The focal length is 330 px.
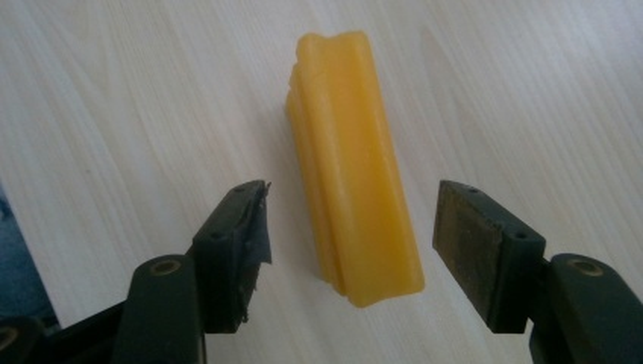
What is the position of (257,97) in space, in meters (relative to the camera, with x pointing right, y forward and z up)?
(-0.037, 0.192, 0.049)

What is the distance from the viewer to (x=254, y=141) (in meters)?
0.190

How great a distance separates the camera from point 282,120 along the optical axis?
193mm

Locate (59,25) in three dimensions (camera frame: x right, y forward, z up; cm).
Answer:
(-14.2, 17.8, 8.5)

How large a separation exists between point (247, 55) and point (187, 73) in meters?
0.036

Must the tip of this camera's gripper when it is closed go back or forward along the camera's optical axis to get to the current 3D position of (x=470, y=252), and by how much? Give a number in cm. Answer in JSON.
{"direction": "back", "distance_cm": 2.7}

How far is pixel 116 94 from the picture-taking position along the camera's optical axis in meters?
0.180

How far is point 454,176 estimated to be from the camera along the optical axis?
20.8cm

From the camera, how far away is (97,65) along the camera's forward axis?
0.180m

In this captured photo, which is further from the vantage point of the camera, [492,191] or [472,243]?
[492,191]

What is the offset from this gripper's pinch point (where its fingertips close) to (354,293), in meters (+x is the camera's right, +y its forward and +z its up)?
(0.004, 0.015, -0.037)

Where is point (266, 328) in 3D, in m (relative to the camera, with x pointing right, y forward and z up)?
(-0.030, 0.182, -0.081)

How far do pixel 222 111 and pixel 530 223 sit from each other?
0.206 m

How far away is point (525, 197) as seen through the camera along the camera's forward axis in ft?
0.705

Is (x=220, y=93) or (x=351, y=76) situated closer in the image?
(x=351, y=76)

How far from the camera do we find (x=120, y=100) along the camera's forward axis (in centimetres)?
18.0

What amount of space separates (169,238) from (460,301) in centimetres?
17.4

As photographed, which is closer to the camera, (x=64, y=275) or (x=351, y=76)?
(x=351, y=76)

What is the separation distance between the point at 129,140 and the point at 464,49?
0.213 m

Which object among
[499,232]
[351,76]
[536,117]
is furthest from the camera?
[536,117]

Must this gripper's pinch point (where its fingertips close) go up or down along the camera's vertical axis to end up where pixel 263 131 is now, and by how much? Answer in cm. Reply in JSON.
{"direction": "up", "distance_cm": 3.6}

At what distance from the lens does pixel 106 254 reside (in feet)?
0.563

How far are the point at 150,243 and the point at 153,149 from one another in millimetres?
51

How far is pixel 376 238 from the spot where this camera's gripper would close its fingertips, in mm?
26

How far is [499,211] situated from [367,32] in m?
0.163

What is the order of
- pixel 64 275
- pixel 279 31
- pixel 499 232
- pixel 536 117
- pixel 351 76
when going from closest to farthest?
pixel 499 232
pixel 351 76
pixel 64 275
pixel 279 31
pixel 536 117

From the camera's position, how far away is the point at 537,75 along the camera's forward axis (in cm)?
22.5
